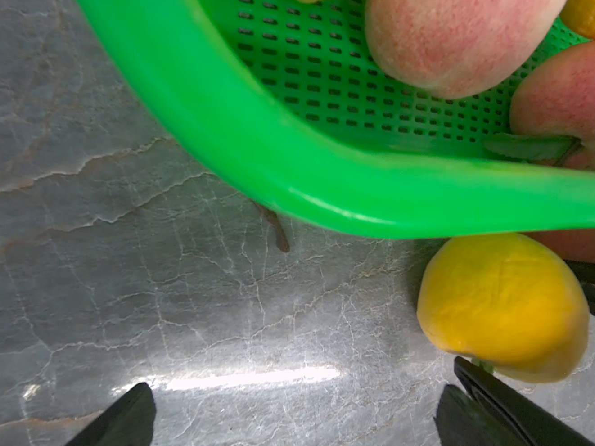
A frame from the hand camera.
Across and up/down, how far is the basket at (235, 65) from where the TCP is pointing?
0.4 inches to the left, 3.5 inches up
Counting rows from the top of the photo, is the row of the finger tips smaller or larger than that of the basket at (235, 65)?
larger
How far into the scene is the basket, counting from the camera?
2.0 inches
